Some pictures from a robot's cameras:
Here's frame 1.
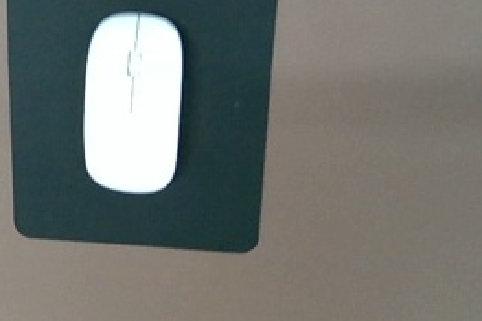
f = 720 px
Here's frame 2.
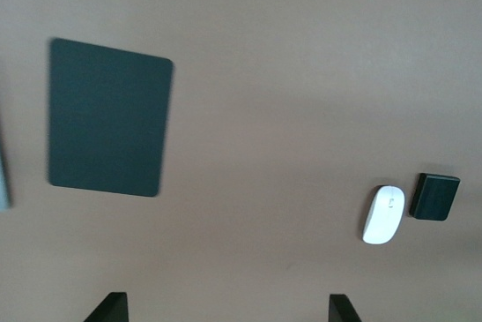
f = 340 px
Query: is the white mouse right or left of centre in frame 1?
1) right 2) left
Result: 2) left
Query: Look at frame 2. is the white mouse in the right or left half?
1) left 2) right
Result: 2) right
